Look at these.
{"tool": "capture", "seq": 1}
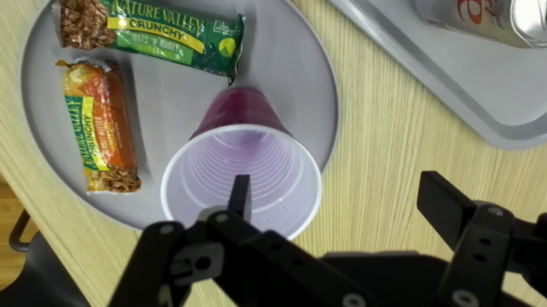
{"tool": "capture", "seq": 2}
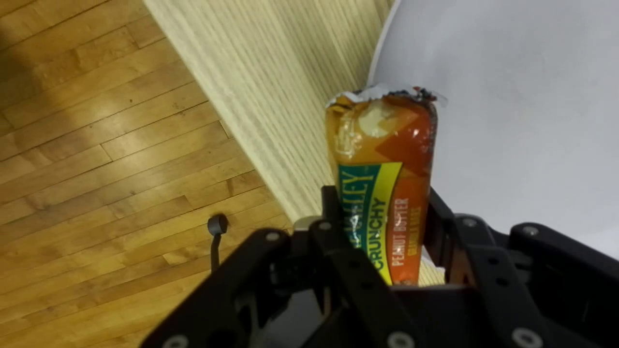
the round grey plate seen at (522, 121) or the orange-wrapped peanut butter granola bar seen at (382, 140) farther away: The round grey plate.
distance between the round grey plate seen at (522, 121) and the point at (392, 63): 3.3 inches.
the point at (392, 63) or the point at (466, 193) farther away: The point at (466, 193).
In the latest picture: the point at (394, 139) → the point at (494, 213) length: 5.6 inches.
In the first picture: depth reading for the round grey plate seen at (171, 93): 10.6 inches.
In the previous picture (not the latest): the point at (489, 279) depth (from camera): 3.1 inches.
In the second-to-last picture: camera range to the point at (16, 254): 53.6 inches.
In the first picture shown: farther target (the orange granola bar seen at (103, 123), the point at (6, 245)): The point at (6, 245).
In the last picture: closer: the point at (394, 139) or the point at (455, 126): The point at (394, 139).
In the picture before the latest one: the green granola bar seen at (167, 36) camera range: 8.7 inches.
